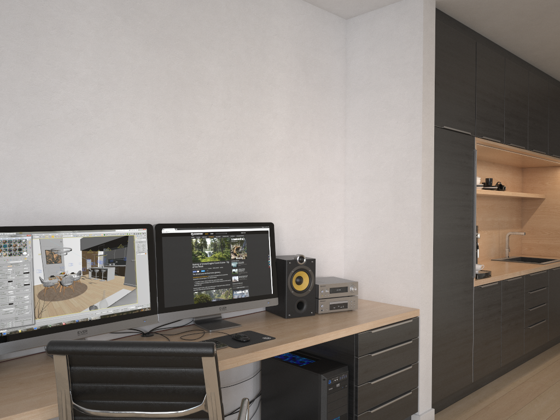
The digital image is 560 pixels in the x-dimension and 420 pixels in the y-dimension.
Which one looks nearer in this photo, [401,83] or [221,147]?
[221,147]

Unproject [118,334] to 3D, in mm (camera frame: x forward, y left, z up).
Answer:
(2263, 754, -581)

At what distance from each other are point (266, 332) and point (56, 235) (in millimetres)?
1067

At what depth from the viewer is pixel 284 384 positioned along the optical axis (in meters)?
2.63

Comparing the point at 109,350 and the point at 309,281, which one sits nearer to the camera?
the point at 109,350

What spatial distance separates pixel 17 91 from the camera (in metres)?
1.96

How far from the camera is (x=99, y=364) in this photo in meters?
1.37

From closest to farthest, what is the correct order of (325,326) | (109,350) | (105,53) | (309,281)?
(109,350) → (105,53) → (325,326) → (309,281)

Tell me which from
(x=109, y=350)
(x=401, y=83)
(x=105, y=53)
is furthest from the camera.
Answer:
(x=401, y=83)

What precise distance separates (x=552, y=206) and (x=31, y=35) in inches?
215

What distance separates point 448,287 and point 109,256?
7.29ft

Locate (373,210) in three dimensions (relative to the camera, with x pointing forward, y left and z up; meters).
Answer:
(3.25, -0.62, -0.01)

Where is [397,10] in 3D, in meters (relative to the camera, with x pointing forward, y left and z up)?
(3.12, -0.76, 1.28)

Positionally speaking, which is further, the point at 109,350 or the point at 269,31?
the point at 269,31

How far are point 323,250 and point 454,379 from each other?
126cm

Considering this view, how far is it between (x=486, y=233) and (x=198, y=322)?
143 inches

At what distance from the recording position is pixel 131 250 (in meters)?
2.18

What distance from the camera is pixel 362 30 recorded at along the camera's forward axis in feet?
10.9

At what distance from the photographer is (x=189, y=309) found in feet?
7.72

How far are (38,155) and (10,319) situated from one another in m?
0.67

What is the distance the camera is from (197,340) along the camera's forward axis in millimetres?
2236

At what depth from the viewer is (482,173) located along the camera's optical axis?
16.3 feet

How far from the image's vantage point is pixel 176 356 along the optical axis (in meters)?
1.36
